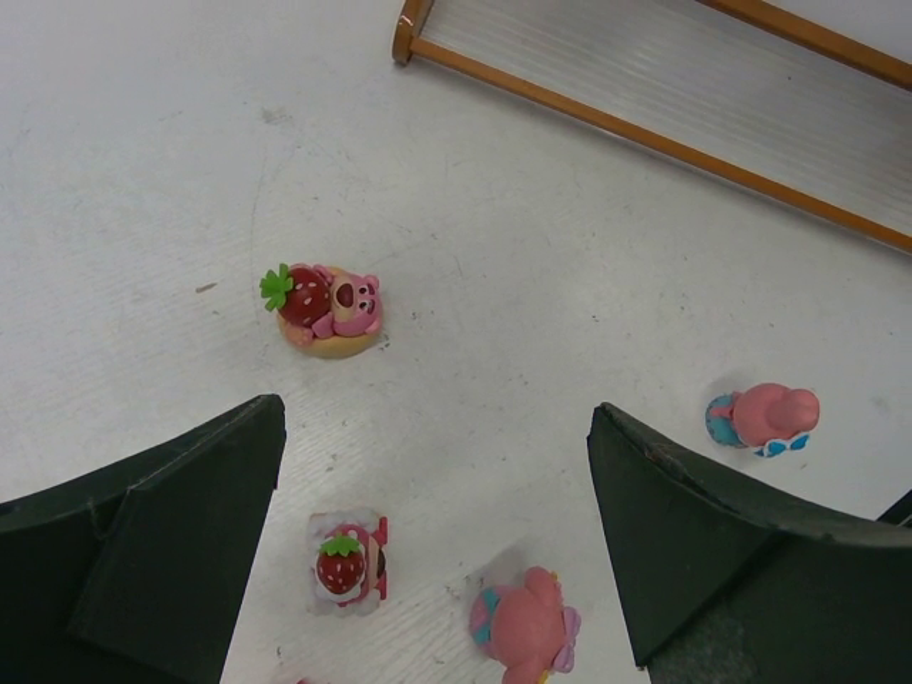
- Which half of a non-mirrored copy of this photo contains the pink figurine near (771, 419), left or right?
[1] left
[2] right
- [2] right
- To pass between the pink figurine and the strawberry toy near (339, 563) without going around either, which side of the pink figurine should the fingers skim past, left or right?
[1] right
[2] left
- [2] left
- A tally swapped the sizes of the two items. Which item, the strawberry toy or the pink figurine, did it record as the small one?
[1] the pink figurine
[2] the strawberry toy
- [1] the pink figurine
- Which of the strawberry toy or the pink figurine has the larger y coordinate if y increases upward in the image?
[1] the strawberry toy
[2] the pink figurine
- [2] the pink figurine
